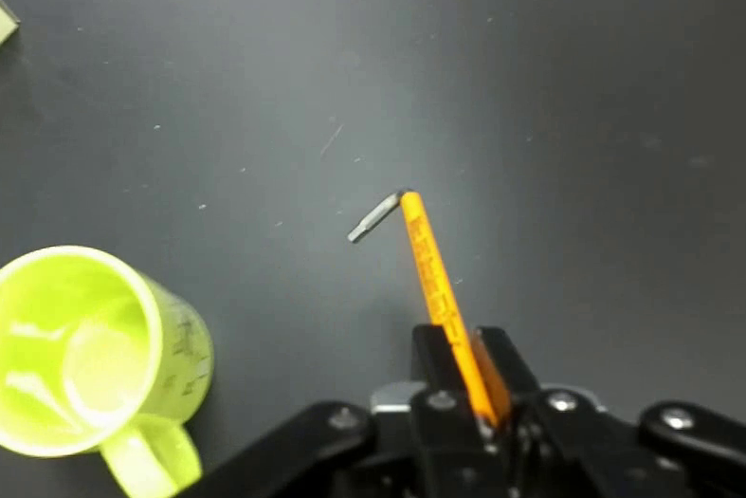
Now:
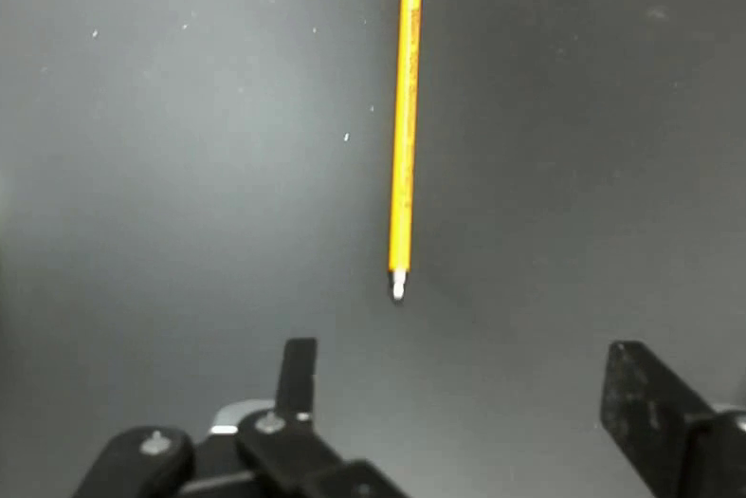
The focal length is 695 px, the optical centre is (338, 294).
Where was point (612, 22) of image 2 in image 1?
[664, 171]
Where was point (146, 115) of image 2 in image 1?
[314, 277]
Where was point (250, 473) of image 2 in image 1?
on the gripper
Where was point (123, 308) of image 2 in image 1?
hidden
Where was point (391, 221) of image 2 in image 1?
hidden
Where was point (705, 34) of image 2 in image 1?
[744, 172]
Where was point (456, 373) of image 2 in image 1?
hidden
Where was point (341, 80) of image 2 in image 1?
[453, 238]
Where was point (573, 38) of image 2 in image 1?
[633, 187]
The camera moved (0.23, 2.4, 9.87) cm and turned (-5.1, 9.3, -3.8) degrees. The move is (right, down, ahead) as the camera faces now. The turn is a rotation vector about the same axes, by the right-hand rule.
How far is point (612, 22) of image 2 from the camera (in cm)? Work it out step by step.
In image 1: (664, 171)
Lens distortion: small
Corrected for the turn = (664, 171) rotated by (5.1, -9.3, 3.8) degrees = (548, 133)
Disparity in y = 133 - 22 = 111 px
Pixels from centre = 133 - 294 = -161 px
Depth = (focal length * move down - pixels from centre * move ahead) / disparity = (695 * 2.4 - (-161) * 9.87) / 111 = (1668 - (-1589.07)) / 111 = 3257.07 / 111 = 29.3 cm
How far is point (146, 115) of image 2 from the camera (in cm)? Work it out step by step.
In image 1: (314, 277)
Lens distortion: small
Corrected for the turn = (314, 277) rotated by (5.1, -9.3, 3.8) degrees = (202, 208)
Disparity in y = 208 - 115 = 93 px
Pixels from centre = 208 - 294 = -86 px
Depth = (focal length * move down - pixels from centre * move ahead) / disparity = (695 * 2.4 - (-86) * 9.87) / 93 = (1668 - (-848.82)) / 93 = 2516.82 / 93 = 27.1 cm
